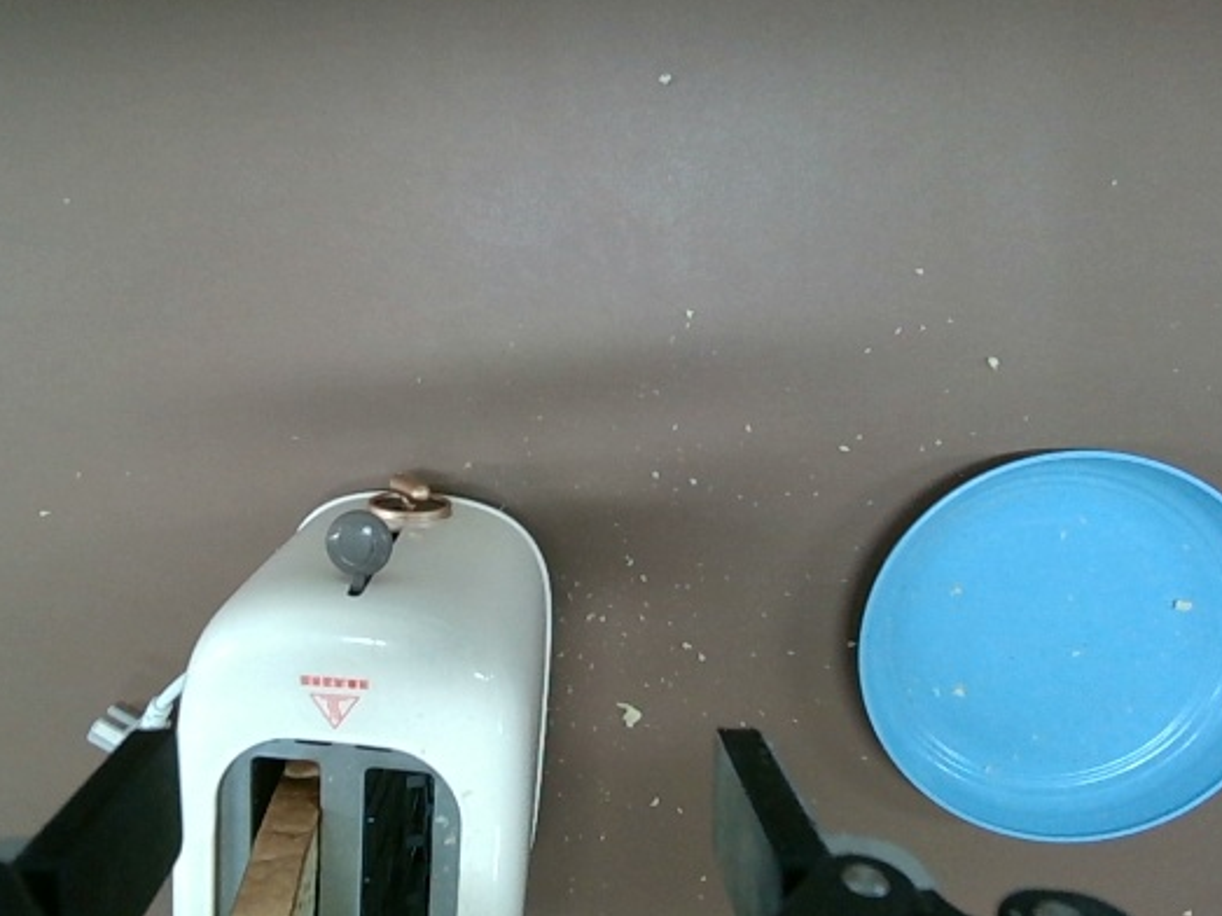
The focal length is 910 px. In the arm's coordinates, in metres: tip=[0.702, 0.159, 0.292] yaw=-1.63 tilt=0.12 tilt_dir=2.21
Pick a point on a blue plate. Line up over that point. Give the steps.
Blue plate: at (1052, 641)
Spot straight below the gripper: (541, 430)
Offset right in the picture: about 0.255 m
Offset up in the picture: about -0.108 m
Picture right, in the arm's axes = (cos(yaw), sin(yaw)) = (cos(-1.63), sin(-1.63)) = (-0.059, -0.998)
Picture up, in the arm's axes = (-sin(yaw), cos(yaw)) = (0.998, -0.059)
Move = offset right * picture right + offset up * picture up = 0.255 * (-0.059, -0.998) + (-0.108) * (0.998, -0.059) = (-0.123, -0.248) m
Target = tip + move = (0.702, 0.159) + (-0.123, -0.248) = (0.579, -0.089) m
Length of the move = sqrt((-0.123)^2 + (-0.248)^2) = 0.277 m
Lined up to begin with (within 0.02 m)? 0.277 >= 0.02, so no
